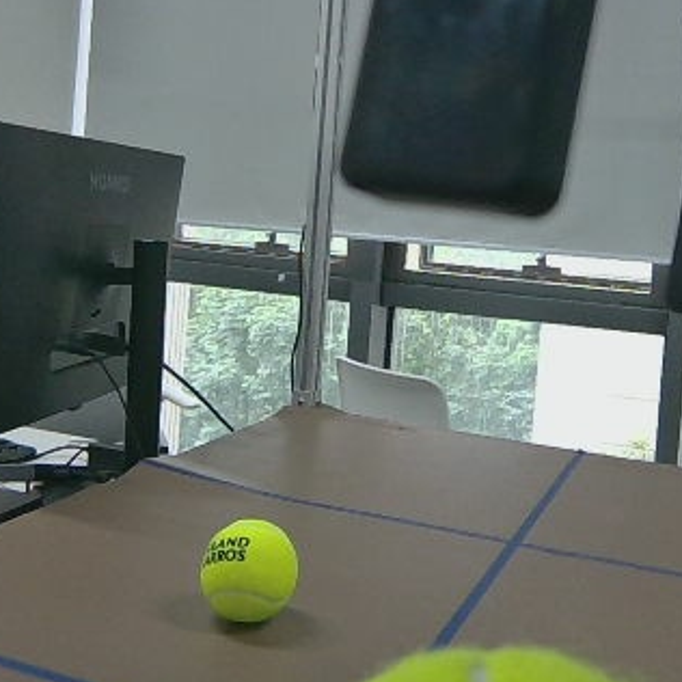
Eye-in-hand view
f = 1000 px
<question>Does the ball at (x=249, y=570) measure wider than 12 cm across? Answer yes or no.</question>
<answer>no</answer>
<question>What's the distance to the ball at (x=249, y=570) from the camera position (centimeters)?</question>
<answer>about 68.0 cm</answer>
